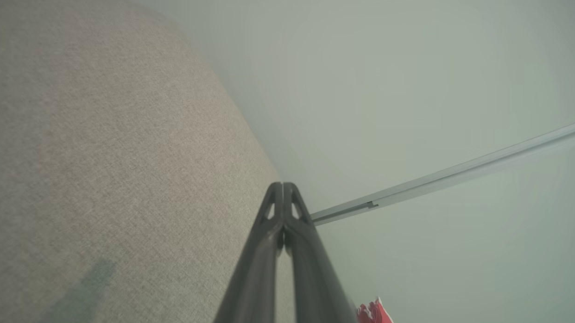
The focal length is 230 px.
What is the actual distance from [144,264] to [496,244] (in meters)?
1.06

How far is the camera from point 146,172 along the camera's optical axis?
0.631ft

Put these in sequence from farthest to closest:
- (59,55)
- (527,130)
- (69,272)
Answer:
1. (527,130)
2. (59,55)
3. (69,272)

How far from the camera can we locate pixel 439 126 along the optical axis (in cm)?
63.9

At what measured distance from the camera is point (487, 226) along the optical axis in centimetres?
74.0

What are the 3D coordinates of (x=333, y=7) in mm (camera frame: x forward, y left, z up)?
(564, -112, 377)

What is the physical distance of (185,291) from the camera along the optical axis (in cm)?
17.4

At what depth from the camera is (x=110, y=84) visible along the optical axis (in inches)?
8.01

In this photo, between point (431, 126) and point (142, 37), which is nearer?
point (142, 37)

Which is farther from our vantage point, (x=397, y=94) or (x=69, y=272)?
(x=397, y=94)

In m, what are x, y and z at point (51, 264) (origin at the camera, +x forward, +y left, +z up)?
(0.117, 0.132, -0.058)

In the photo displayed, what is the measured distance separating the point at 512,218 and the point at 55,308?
3.478 ft

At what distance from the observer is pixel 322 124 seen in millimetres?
691

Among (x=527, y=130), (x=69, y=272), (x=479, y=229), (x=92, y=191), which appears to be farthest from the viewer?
(x=479, y=229)

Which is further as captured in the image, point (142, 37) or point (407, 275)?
point (407, 275)

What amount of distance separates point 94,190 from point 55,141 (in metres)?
0.04

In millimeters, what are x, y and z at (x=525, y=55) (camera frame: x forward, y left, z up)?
(533, -580, 261)

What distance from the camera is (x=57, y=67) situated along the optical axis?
169 mm

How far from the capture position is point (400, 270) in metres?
0.89

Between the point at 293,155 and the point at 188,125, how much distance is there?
0.50 m

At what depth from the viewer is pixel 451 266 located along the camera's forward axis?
0.83 m

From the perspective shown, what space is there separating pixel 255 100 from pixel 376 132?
0.37 meters

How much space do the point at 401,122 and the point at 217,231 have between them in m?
0.61
